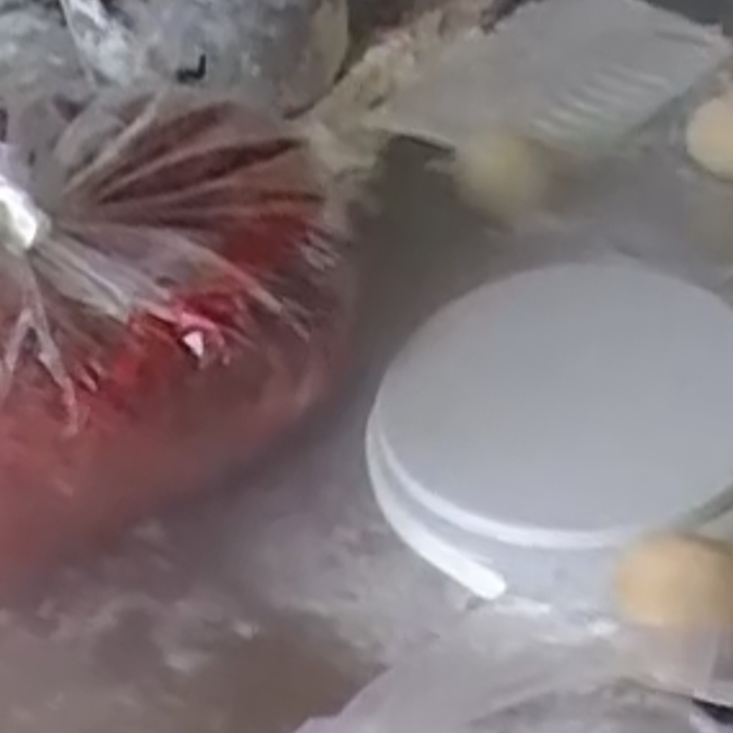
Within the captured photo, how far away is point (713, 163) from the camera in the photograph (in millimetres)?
646

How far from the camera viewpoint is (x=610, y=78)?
2.387 feet

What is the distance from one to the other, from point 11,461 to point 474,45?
0.389 m

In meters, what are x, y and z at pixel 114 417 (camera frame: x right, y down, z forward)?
(-0.081, 0.017, 0.484)

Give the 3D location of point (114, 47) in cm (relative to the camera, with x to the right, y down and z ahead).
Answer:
(-12.1, -15.3, 73.2)

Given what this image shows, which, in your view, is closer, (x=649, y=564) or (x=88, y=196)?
(x=649, y=564)

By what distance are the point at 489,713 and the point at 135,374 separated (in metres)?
0.167

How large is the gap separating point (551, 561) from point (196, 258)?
0.162m

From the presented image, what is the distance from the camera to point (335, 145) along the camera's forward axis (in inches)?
28.23

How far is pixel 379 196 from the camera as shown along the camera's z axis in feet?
2.306

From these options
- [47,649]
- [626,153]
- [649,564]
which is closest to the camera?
[649,564]

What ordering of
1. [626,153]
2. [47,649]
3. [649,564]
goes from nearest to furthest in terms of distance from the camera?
[649,564] → [47,649] → [626,153]

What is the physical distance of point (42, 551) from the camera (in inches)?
20.10

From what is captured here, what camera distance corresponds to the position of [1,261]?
0.510 meters

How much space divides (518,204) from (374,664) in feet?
0.803

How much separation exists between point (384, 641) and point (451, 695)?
0.297ft

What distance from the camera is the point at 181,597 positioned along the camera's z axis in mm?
518

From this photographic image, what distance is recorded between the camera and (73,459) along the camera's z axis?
0.487 m

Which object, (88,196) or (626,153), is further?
(626,153)

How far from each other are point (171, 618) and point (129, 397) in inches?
3.12

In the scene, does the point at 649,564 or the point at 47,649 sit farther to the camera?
the point at 47,649

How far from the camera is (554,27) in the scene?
0.780 m

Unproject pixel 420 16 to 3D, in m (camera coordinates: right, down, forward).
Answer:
(0.028, -0.183, 0.799)
